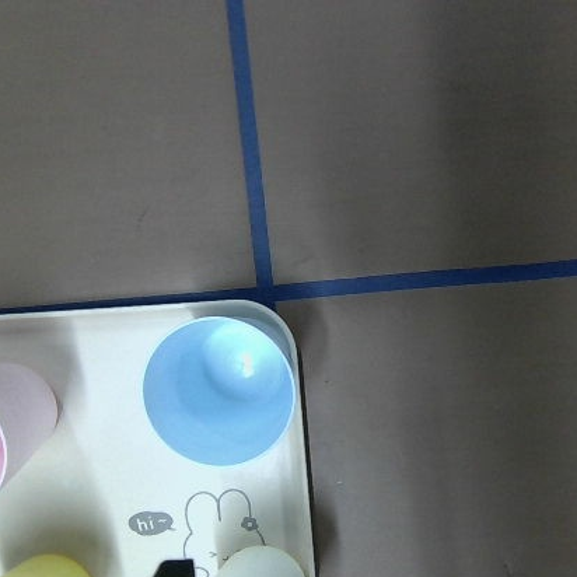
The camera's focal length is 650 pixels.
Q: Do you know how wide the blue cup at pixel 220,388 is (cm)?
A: 8
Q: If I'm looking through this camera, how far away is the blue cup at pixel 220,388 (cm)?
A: 40
